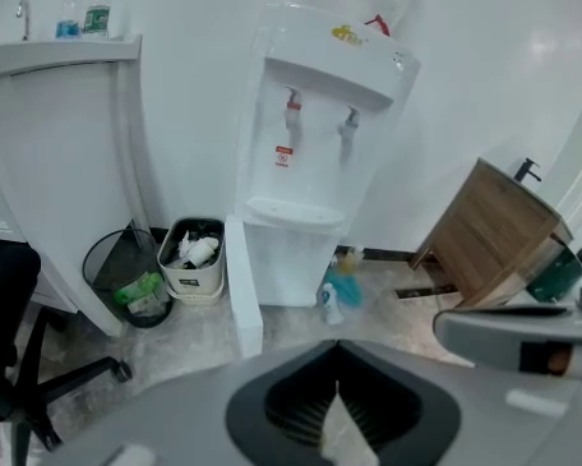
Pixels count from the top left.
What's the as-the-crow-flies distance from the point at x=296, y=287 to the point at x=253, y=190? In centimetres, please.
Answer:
It's about 40.0 cm.
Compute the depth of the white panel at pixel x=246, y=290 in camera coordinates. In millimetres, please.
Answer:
The white panel at pixel x=246, y=290 sits about 331 mm away.
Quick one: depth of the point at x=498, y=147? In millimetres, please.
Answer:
Depth: 563 mm.
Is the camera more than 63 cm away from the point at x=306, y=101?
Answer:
No.
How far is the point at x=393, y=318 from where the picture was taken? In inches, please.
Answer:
Roughly 29.3 in.
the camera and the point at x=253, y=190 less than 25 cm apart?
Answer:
No.
